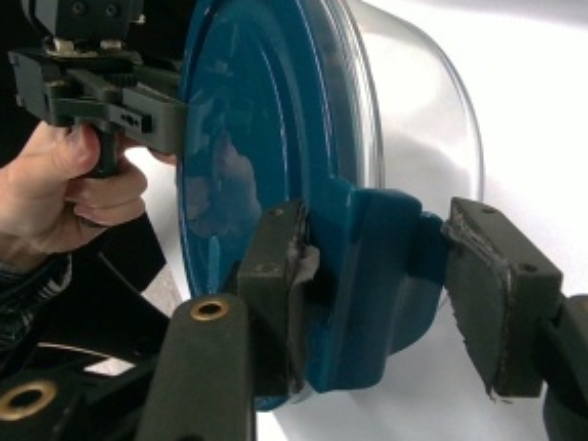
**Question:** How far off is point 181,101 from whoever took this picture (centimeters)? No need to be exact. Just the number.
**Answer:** 21

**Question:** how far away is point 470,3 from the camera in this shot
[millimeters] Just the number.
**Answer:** 233

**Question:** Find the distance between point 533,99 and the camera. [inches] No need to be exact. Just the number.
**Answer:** 7

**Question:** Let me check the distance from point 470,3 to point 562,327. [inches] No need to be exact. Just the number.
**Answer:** 9

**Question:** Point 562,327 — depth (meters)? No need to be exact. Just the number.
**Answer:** 0.06

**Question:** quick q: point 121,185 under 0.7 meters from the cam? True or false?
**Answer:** True.

